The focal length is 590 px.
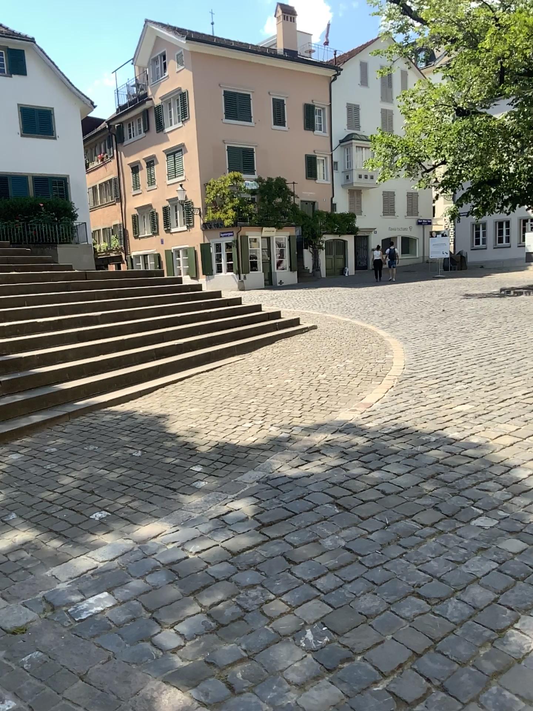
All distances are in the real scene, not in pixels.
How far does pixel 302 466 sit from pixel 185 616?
184cm

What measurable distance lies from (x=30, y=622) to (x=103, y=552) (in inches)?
24.2

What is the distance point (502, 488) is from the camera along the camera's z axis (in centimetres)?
360

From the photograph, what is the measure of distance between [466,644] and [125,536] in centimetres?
185

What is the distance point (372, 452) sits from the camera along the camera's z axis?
4.40m

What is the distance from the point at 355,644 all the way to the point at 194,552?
104 cm

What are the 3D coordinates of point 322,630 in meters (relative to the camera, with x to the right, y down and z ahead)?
(0.22, 1.10, 2.36)

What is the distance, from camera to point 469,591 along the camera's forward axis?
8.43 feet

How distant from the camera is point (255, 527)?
10.8 feet

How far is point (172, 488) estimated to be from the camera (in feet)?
12.8

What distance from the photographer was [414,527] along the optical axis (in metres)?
3.18

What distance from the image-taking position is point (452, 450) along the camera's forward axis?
4.33 meters

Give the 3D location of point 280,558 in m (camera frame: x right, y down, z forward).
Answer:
(0.06, 1.01, 2.93)

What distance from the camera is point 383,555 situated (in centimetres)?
291

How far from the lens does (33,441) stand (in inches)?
192

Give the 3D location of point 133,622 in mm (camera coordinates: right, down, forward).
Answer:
(-560, 1119, 2473)
